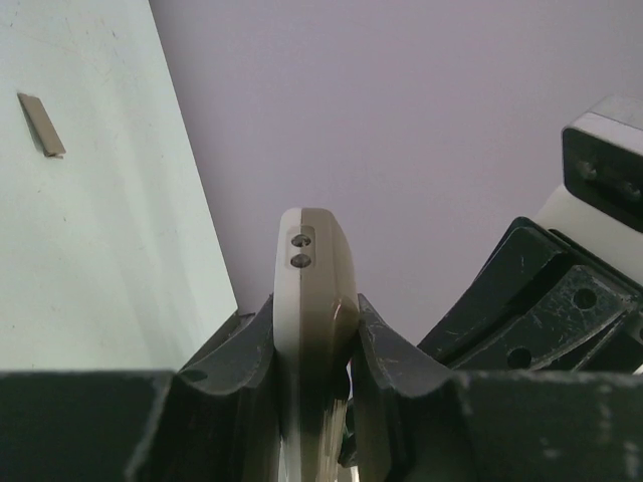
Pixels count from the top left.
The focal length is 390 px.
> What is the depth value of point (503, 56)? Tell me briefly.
Roughly 733mm from the viewpoint.
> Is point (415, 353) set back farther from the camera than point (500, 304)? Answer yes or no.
no
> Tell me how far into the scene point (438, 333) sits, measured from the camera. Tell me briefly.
About 180mm.
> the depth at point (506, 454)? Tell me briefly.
30mm.
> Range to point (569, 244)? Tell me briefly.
Close to 177mm.
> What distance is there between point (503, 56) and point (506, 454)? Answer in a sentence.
That's roughly 857mm.
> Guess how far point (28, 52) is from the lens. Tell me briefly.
Close to 372mm.
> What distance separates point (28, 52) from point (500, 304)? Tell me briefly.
About 462mm apart.
